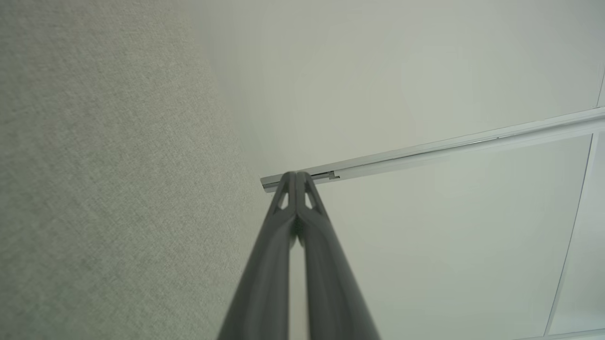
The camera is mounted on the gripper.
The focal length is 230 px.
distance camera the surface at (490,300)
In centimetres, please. 86.3 centimetres.
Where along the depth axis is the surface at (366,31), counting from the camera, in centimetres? 57.7 centimetres.
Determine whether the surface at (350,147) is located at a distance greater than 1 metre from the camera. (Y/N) N.
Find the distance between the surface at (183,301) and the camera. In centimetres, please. 19.6 centimetres.
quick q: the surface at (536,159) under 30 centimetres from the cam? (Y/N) N.
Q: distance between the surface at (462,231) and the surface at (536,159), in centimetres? 31.4 centimetres.
